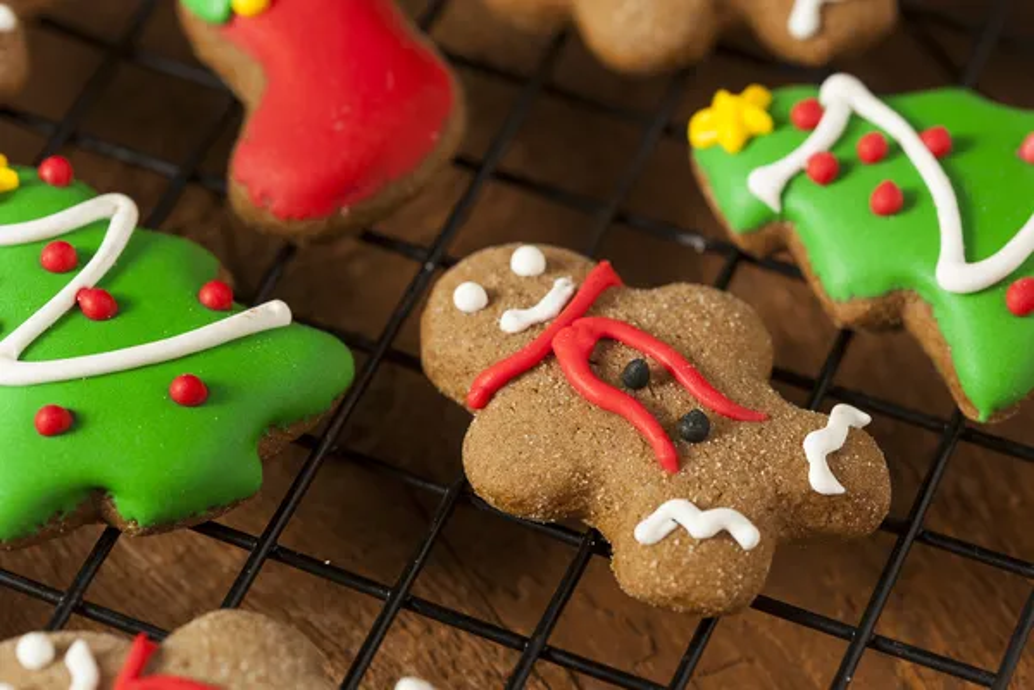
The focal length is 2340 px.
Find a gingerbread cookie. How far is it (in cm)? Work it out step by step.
Position in the image: (641, 421)
Edges: (431, 301), (859, 535)
Apparent size = √((859 - 431)² + (535 - 301)²) = 488 px
Real size ≈ 7.0 cm
Distance from the camera = focal length · real size / apparent size = 2340 · 7.0 / 488 = 33.6 cm
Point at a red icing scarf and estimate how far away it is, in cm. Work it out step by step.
Position in the image: (588, 385)
Edges: (533, 340), (764, 420)
Apparent size = √((764 - 533)² + (420 - 340)²) = 244 px
Real size ≈ 3.5 cm
Distance from the camera = focal length · real size / apparent size = 2340 · 3.5 / 244 = 33.6 cm
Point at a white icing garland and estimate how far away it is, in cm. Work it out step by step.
Position in the image: (697, 523)
Edges: (636, 525), (757, 528)
Apparent size = √((757 - 636)² + (528 - 525)²) = 121 px
Real size ≈ 1.7 cm
Distance from the camera = focal length · real size / apparent size = 2340 · 1.7 / 121 = 32.9 cm
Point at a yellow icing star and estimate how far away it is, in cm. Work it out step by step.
Position in the image: (733, 119)
Edges: (690, 140), (771, 100)
Apparent size = √((771 - 690)² + (140 - 100)²) = 90 px
Real size ≈ 1.4 cm
Distance from the camera = focal length · real size / apparent size = 2340 · 1.4 / 90 = 36.4 cm
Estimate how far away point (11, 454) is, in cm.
32.6
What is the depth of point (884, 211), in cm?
35.1
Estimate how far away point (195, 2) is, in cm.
37.6
